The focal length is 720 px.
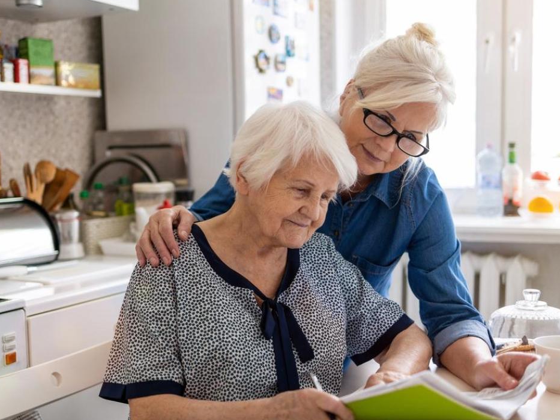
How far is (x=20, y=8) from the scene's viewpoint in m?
2.32

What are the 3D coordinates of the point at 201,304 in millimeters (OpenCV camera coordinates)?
(-131, 158, 1199)

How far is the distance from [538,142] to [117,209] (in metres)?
1.69

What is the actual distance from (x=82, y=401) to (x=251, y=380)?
1.04 meters

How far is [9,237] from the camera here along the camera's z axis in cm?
217

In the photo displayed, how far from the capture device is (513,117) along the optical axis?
296 cm

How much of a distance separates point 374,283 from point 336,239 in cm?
13

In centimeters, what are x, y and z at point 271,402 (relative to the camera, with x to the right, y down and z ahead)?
(-1, 27, 102)

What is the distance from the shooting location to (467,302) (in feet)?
4.80

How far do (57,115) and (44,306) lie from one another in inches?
43.3

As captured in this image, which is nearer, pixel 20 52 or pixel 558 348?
pixel 558 348

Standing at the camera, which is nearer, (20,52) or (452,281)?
(452,281)

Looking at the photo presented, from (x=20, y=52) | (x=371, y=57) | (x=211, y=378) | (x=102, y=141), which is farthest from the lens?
(x=102, y=141)

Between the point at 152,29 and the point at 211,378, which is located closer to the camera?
the point at 211,378

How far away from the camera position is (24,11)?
2415 millimetres

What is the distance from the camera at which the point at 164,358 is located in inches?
44.8

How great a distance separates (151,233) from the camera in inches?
50.9

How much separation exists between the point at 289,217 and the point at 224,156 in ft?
4.82

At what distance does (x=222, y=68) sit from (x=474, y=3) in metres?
1.11

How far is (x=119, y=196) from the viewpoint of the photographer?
2.79 meters

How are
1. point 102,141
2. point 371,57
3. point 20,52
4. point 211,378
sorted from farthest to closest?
point 102,141 → point 20,52 → point 371,57 → point 211,378

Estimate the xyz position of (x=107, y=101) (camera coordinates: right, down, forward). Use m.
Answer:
(-0.69, -0.44, 2.88)

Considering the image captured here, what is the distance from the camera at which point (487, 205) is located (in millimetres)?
2929
